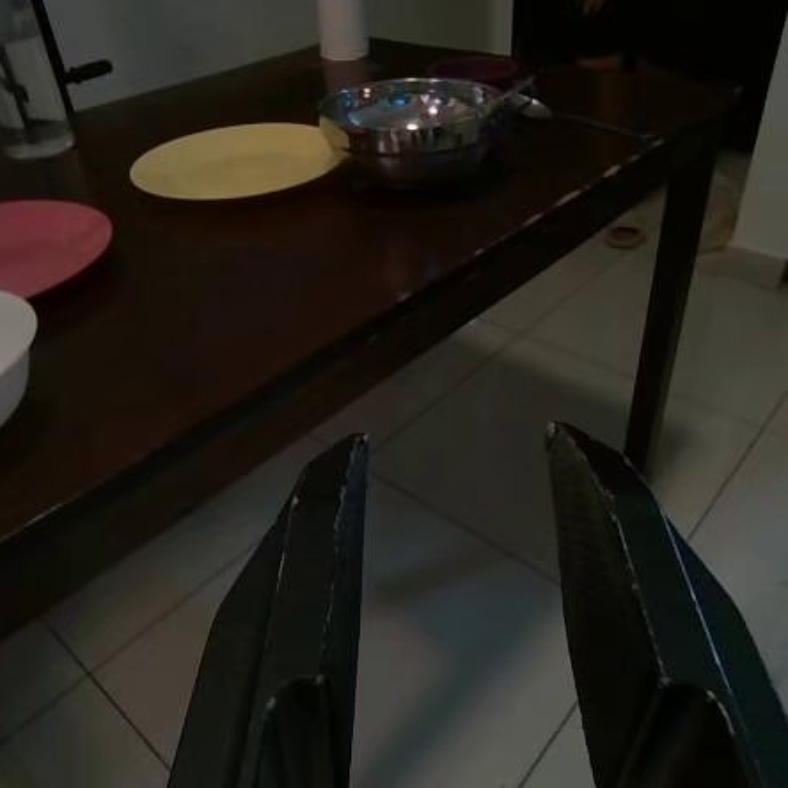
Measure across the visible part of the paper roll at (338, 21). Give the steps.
True span ≈ 6.7 cm
Edges: (318, 23), (364, 20)
Apparent span = √((364 − 318)² + (23 − 20)²) = 46 px
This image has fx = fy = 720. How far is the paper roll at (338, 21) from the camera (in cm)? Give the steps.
Distance = focal length × true span / apparent span = 720 × 6.7 / 46 = 104.9 cm
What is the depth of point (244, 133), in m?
0.753
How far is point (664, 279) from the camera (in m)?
0.967
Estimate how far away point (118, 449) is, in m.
0.361
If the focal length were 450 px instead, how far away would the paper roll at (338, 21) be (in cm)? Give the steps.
Distance = focal length × true span / apparent span = 450 × 6.7 / 46 = 65.5 cm
